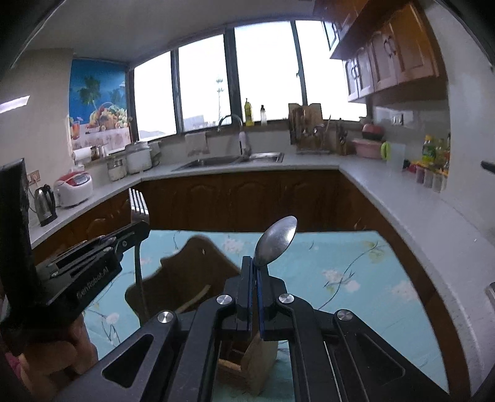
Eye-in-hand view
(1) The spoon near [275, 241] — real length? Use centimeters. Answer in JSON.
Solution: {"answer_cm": 3.8}
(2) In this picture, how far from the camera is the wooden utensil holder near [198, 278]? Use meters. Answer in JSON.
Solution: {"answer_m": 0.176}
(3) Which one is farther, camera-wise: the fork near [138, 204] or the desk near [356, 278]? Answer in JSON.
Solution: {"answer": "desk"}
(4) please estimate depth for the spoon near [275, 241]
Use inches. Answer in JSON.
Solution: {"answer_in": 4.4}
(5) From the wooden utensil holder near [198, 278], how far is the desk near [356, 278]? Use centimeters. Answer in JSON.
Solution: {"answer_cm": 28.5}
